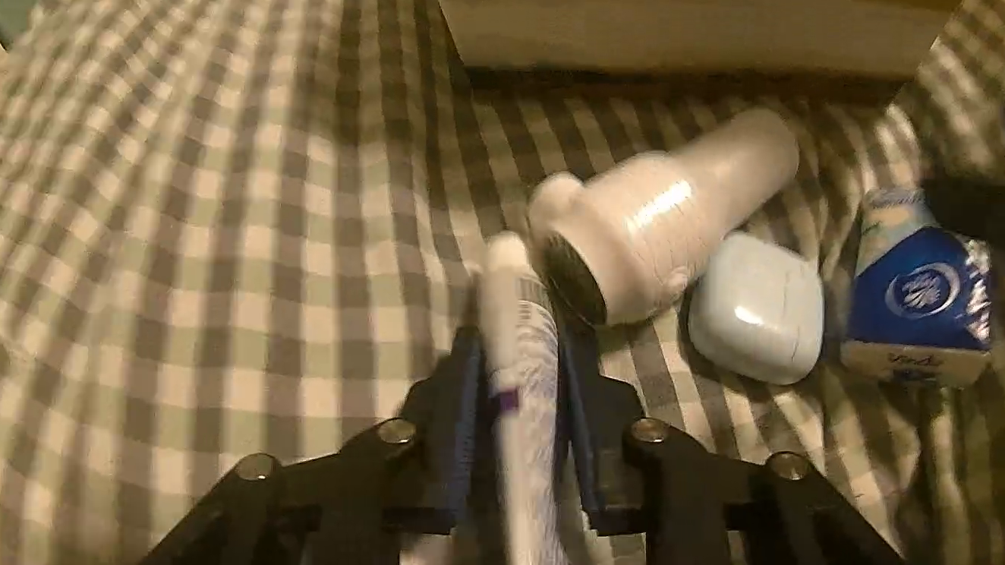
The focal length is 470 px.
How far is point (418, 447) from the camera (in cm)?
7.8
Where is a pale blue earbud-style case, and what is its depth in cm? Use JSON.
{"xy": [756, 310], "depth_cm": 13.0}
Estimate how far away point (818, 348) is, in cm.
12.4
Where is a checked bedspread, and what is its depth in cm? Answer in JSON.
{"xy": [196, 160], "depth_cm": 13.9}
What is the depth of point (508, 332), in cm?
11.2
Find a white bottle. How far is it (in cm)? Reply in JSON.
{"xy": [670, 230], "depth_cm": 12.2}
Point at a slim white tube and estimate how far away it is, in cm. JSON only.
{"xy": [523, 388], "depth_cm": 9.8}
